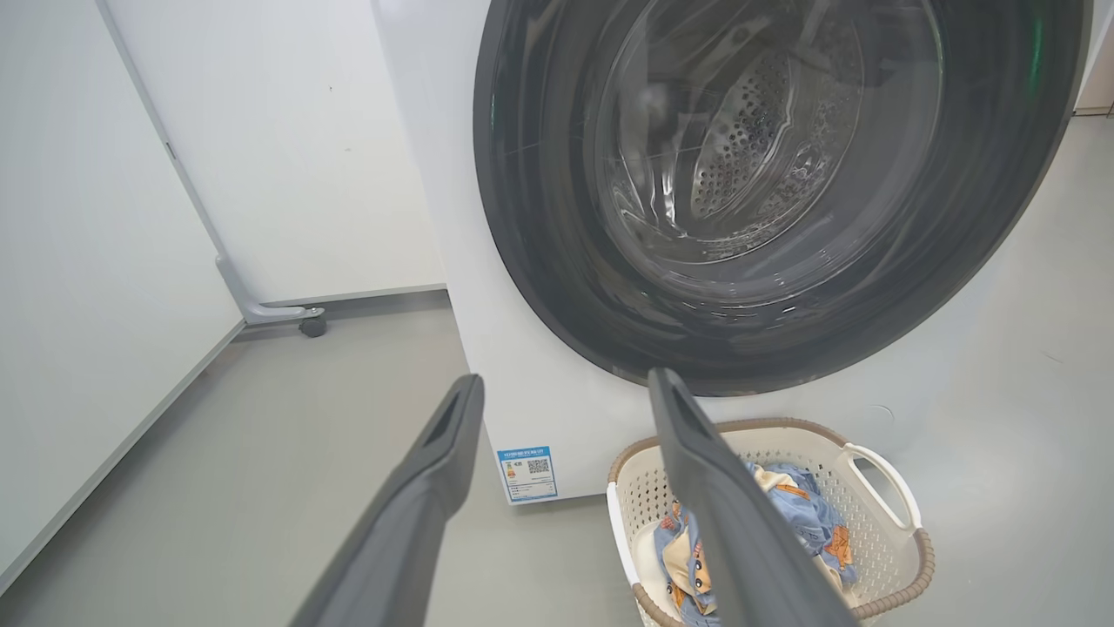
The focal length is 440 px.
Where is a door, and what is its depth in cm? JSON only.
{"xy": [540, 262], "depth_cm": 38.3}
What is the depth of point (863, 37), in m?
0.34
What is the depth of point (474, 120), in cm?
31.9
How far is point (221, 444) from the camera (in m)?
0.78
